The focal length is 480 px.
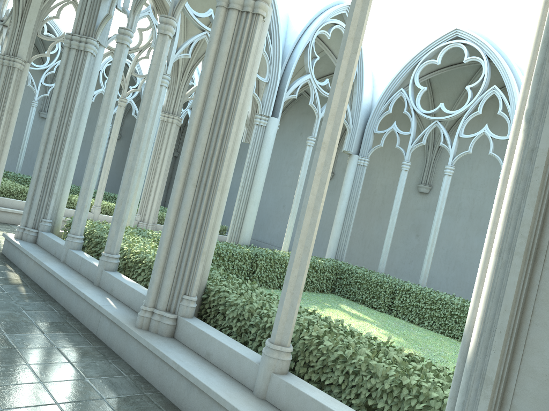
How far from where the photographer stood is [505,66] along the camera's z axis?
11524mm

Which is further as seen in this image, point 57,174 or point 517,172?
point 57,174

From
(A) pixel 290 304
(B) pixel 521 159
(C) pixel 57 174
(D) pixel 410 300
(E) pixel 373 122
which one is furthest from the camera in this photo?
(E) pixel 373 122

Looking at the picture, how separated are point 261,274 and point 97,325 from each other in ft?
19.3

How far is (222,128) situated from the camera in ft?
16.2

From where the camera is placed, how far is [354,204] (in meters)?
14.1

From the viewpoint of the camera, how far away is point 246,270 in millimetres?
10563

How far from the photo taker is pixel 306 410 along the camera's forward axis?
11.6 feet

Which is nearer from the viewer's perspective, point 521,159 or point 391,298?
point 521,159

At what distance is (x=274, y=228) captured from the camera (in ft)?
73.3

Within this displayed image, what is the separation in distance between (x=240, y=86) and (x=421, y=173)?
1374 centimetres

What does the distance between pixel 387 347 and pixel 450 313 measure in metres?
6.77

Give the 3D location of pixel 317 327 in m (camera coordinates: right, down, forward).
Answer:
(0.37, 1.07, 4.16)

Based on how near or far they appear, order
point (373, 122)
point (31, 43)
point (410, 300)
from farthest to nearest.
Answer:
point (373, 122) > point (31, 43) > point (410, 300)

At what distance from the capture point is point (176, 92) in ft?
48.8

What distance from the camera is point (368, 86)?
1492 cm

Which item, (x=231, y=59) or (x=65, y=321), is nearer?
(x=231, y=59)

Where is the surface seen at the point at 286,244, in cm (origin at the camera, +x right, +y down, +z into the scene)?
(31, 106, 1277)

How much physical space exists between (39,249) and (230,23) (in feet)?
16.9

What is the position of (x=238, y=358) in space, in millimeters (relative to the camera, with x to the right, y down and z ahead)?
(-315, 1339, 4145)

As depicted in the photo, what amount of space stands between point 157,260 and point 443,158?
14.2m

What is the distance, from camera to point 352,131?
45.2ft

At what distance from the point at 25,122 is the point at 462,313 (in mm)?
22236
